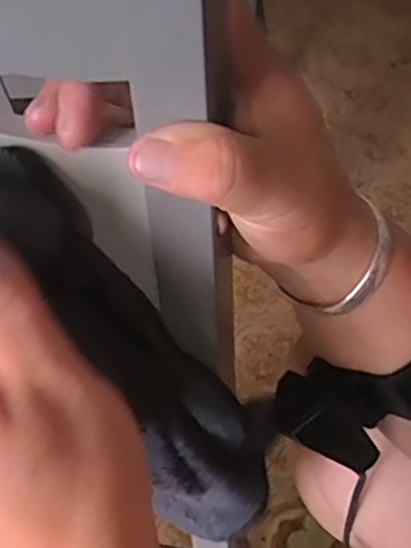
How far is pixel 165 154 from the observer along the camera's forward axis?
21.4 cm

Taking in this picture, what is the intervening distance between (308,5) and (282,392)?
115.8 cm

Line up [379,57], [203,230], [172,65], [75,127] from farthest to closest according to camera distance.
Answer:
[379,57], [203,230], [75,127], [172,65]

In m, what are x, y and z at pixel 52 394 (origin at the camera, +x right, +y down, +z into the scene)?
(-0.047, 0.036, 0.200)

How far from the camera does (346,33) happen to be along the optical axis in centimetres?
131.8

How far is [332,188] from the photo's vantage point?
253 mm

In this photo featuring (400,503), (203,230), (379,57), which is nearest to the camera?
(203,230)

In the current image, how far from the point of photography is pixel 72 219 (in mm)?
260

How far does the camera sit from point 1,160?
9.42 inches

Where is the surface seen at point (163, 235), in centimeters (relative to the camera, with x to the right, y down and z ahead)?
(-1.7, -1.5, 25.6)

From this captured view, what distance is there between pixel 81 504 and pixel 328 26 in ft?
4.228

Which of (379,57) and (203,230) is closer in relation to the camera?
(203,230)

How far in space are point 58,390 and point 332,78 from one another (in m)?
1.222

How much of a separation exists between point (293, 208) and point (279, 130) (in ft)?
0.093

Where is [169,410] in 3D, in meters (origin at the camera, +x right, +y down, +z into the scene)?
(-0.017, 0.064, 0.308)

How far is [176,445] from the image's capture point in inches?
12.44

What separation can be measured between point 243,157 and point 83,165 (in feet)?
0.231

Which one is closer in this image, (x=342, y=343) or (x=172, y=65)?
(x=172, y=65)

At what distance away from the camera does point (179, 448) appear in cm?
31.7

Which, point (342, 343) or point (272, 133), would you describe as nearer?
point (272, 133)

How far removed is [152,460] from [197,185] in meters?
0.157

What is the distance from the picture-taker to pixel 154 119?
218 mm

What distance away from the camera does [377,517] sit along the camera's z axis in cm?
44.8
